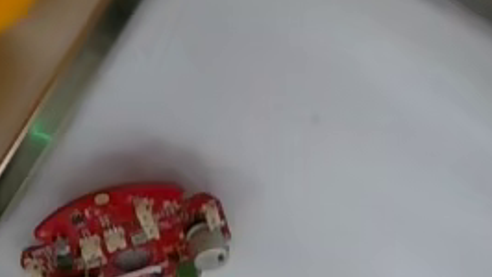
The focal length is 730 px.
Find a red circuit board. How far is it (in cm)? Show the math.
Location: (130, 244)
Opposite edges: (25, 268), (224, 219)
Apparent size = √((224 - 25)² + (268 - 219)²) = 205 px
True size ≈ 8.9 cm
Distance from the camera = focal length · true size / apparent size = 730 · 8.9 / 205 = 31.7 cm
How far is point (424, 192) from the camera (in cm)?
35.7
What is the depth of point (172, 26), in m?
0.28
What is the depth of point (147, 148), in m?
0.31
